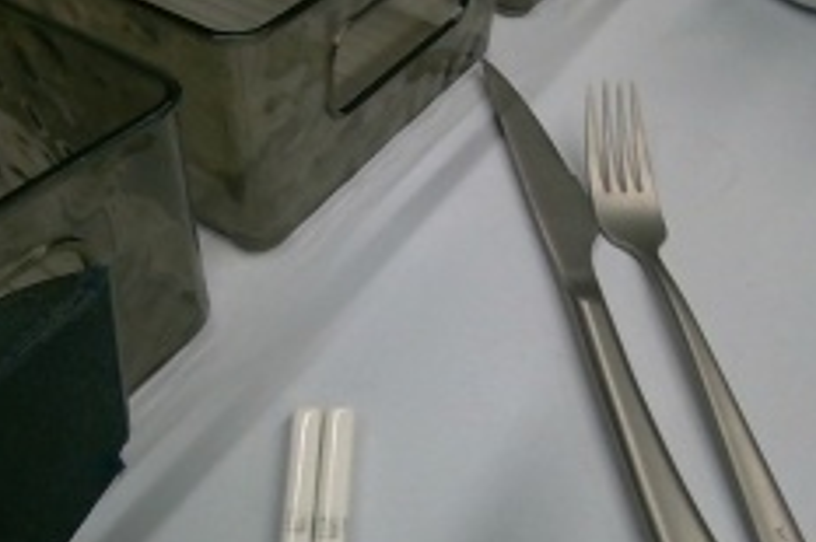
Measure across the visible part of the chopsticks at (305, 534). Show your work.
Real span ~ 1.5 cm
Endpoints: (282, 533), (345, 537)
Span in the image = sqrt((345 - 282)**2 + (537 - 533)**2) = 63 px
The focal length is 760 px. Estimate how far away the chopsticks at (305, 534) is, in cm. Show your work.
Distance = focal length * real span / span in the image = 760 * 1.5 / 63 = 18.1 cm
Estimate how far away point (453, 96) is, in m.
0.302
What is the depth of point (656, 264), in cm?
24.4
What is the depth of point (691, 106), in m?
0.310
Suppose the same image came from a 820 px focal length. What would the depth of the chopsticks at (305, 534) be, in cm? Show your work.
Distance = focal length * real span / span in the image = 820 * 1.5 / 63 = 19.5 cm
